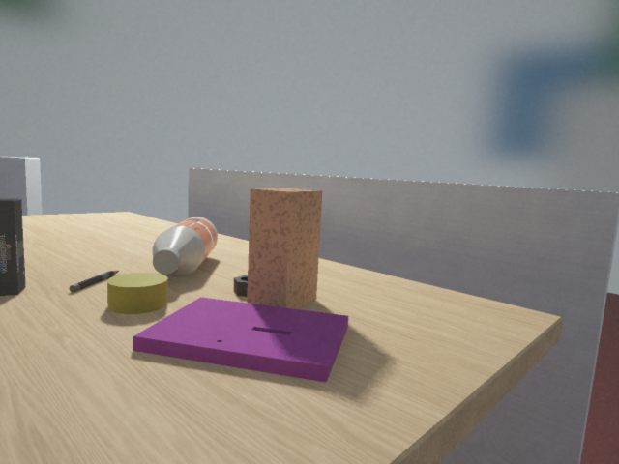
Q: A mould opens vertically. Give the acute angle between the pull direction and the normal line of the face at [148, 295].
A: About 90 deg
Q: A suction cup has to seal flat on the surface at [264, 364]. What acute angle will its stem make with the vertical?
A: About 90 deg
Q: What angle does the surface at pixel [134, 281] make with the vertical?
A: About 90 deg
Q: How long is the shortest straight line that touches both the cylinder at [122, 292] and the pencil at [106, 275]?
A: About 2.3 inches
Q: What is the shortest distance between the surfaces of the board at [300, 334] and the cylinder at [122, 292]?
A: About 1.3 inches
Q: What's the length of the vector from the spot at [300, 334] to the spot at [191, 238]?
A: About 10.0 inches
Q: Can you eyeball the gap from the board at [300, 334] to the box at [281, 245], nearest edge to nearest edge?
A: About 0.2 inches
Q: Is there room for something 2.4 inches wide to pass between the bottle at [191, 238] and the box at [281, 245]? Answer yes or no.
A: Yes
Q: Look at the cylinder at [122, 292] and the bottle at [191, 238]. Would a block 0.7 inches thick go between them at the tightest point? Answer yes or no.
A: Yes
